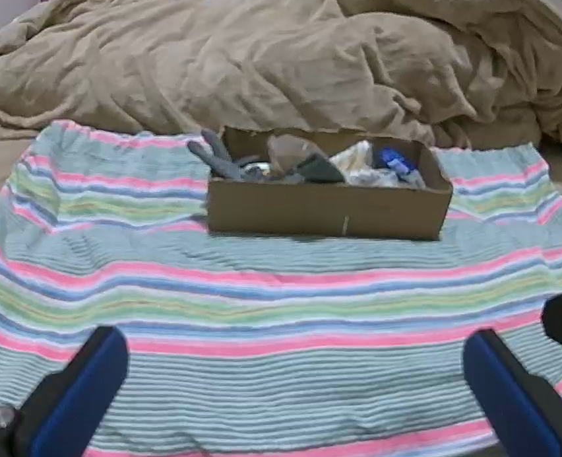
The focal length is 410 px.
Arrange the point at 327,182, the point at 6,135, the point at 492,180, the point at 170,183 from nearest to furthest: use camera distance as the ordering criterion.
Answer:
the point at 327,182
the point at 170,183
the point at 492,180
the point at 6,135

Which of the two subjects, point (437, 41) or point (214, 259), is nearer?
point (214, 259)

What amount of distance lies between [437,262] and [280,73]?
1.196 feet

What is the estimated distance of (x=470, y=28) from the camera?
0.567 meters

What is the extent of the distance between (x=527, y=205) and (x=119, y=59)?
0.701m

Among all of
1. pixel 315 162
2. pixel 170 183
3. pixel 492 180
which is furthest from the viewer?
pixel 492 180

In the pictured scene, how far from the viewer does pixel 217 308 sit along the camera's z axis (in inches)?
13.04

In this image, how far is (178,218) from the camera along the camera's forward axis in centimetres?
45.6

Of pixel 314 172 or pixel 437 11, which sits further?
pixel 437 11

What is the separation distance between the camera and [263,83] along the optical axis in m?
0.590

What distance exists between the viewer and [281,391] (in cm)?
27.2

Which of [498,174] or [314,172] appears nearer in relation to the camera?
[314,172]

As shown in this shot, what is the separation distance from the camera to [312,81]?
575 millimetres

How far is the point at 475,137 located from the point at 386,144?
0.864ft

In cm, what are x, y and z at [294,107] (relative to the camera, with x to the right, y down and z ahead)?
(2.0, -18.1, 59.0)

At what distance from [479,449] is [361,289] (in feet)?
0.589

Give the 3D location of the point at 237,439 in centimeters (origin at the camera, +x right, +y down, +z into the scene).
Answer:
(-3.0, 14.1, 24.4)

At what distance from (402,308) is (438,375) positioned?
73mm

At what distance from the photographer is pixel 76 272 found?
1.203 feet

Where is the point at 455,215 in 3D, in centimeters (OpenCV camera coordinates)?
(22.1, -1.6, 48.0)

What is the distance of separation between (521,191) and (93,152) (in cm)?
63.1

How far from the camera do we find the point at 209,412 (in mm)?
255

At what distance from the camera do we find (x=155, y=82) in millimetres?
599
